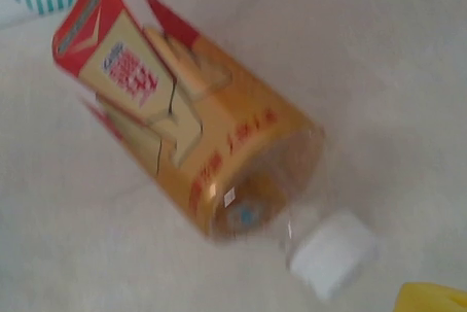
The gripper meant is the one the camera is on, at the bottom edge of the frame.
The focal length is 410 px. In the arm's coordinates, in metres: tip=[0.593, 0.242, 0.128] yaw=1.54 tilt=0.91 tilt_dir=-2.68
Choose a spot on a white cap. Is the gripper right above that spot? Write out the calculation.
White cap: pixel (340, 244)
Where the gripper would land: (314, 293)
Gap right in the picture ≈ 0.022 m
Gap up in the picture ≈ 0.018 m
Picture right, in the arm's axes = (cos(yaw), sin(yaw)) = (cos(1.54), sin(1.54)) = (0.031, 1.000)
Picture up, in the arm's axes = (-sin(yaw), cos(yaw)) = (-1.000, 0.031)
Move = gap right × picture right + gap up × picture up = 0.022 × (0.031, 1.000) + 0.018 × (-1.000, 0.031) = (-0.017, 0.023) m
Target = tip + move = (0.593, 0.242) + (-0.017, 0.023) = (0.576, 0.265) m
Distance to move = √((-0.017)² + 0.023²) = 0.029 m
Lined up (within 0.02 m)? 0.029 ≥ 0.02, so no
